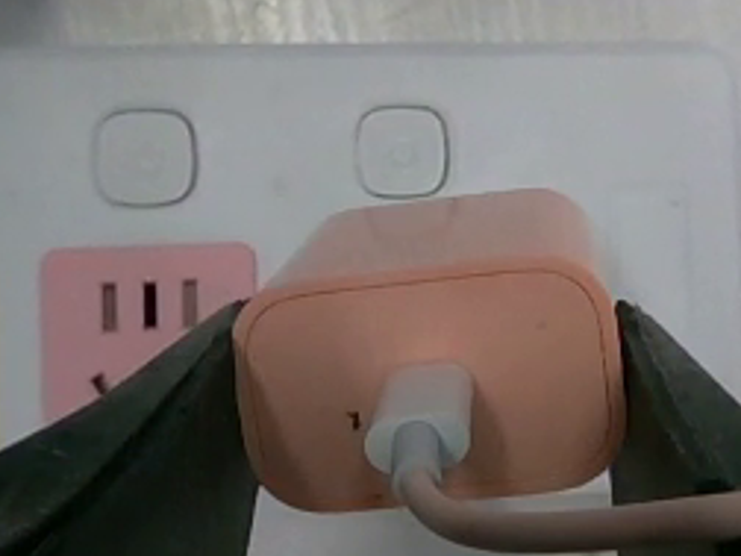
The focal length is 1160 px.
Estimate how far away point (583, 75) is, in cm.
20.0
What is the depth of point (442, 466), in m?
0.114
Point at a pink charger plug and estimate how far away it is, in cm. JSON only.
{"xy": [483, 283], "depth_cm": 12.4}
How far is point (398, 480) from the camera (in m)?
0.109
